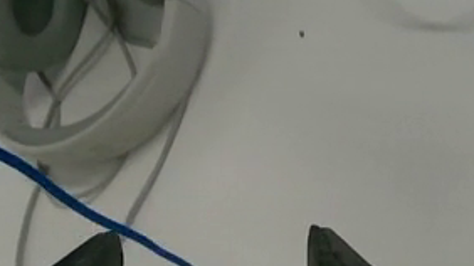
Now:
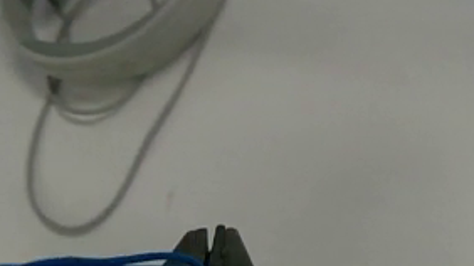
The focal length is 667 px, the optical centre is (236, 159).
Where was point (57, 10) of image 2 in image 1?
[49, 90]
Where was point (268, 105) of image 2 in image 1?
[243, 181]
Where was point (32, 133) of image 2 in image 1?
[24, 219]
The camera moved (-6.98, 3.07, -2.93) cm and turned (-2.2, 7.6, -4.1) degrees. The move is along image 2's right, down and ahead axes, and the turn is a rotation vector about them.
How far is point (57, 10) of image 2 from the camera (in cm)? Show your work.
Same point in image 1: (49, 90)
Lens distortion: small
Corrected for the turn = (49, 90) rotated by (2.2, -7.6, 4.1) degrees = (-45, 43)
Disparity in x = -45 - 57 = -102 px
Pixels from centre = -45 - 236 = -281 px
Depth = (focal length * move right - pixels from centre * move ahead) / disparity = (667 * (-6.98) - (-281) * (-2.93)) / (-102) = (-4655.66 - 823.33) / (-102) = -5478.99 / (-102) = 53.7 cm
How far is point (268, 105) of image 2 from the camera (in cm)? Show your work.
Same point in image 1: (243, 181)
Lens distortion: small
Corrected for the turn = (243, 181) rotated by (2.2, -7.6, 4.1) degrees = (154, 153)
Disparity in x = 154 - 268 = -114 px
Pixels from centre = 154 - 236 = -82 px
Depth = (focal length * move right - pixels from centre * move ahead) / disparity = (667 * (-6.98) - (-82) * (-2.93)) / (-114) = (-4655.66 - 240.26) / (-114) = -4895.92 / (-114) = 42.9 cm
